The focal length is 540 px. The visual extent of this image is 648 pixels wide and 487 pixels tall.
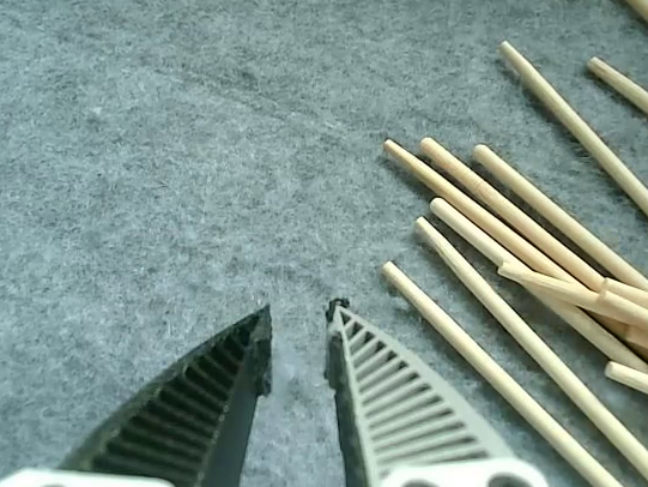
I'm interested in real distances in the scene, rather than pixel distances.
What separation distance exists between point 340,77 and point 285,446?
0.133 m

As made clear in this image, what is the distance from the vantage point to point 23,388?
161 millimetres

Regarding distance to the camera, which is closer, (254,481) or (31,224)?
(254,481)

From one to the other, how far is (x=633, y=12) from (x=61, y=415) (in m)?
0.250

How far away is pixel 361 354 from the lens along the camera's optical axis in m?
0.118

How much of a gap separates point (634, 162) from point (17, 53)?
9.35 inches

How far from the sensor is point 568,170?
189 millimetres

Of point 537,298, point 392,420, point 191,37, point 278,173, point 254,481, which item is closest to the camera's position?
point 392,420

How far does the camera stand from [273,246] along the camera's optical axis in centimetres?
17.9

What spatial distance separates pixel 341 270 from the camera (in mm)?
175

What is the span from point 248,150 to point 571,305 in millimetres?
117

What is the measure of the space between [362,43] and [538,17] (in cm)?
7.0

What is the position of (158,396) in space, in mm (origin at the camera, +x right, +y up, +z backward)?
(-30, -28, -99)

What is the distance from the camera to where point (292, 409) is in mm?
157

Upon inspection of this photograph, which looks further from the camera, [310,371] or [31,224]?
[31,224]

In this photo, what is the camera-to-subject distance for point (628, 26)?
0.213 m

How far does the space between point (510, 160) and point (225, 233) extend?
0.102m

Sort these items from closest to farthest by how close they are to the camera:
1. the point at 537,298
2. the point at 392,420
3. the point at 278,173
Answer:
the point at 392,420
the point at 537,298
the point at 278,173

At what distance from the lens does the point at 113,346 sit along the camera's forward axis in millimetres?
166

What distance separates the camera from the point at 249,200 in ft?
0.610

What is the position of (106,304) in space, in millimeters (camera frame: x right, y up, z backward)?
(-70, -19, -171)

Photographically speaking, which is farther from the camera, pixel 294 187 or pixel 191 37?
pixel 191 37

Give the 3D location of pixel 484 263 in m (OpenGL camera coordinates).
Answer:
(0.051, -0.006, -0.175)
